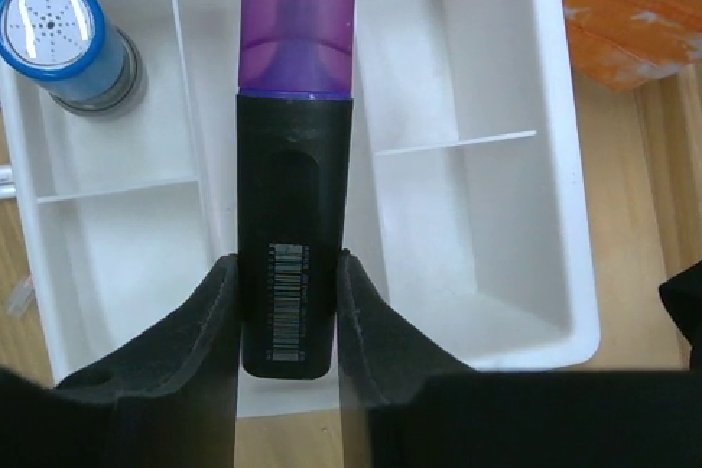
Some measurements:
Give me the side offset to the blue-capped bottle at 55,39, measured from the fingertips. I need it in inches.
2.3 to the left
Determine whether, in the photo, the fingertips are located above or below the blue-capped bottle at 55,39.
below
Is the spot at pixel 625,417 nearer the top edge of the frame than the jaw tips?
no
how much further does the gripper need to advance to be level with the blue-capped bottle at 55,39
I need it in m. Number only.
0.041
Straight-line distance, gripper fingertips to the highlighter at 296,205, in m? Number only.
0.024
